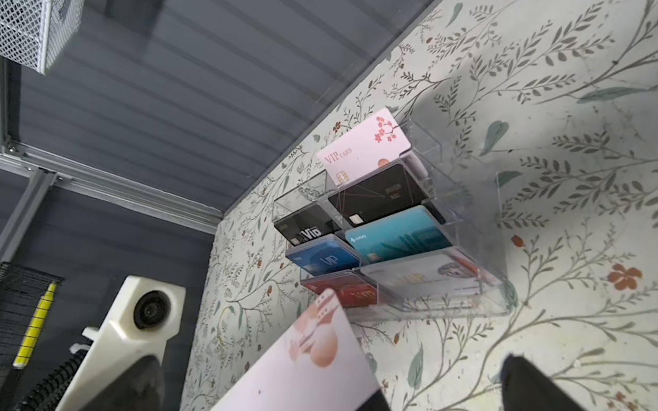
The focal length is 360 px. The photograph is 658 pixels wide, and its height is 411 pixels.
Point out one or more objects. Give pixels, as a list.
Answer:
- clear rack (394, 237)

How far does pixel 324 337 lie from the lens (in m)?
0.126

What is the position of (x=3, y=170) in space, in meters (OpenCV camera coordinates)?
(-0.656, -0.068, 0.725)

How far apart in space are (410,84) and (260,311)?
0.377 m

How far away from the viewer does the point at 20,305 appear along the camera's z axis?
0.664 m

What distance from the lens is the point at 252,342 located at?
553 millimetres

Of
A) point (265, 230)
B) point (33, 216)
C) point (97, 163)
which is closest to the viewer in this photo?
point (265, 230)

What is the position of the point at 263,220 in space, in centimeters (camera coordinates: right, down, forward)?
(-12.0, 2.3, 66.1)

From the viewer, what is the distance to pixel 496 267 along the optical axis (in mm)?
250

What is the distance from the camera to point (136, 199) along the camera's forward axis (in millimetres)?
848

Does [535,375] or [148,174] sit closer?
[535,375]

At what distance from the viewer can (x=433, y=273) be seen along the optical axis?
0.858ft

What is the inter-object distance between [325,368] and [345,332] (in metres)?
0.013

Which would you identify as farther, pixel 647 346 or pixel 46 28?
pixel 46 28

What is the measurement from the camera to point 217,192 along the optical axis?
34.60 inches

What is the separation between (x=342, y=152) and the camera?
283 mm

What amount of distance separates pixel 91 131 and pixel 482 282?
751 mm

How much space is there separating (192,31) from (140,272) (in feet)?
1.769
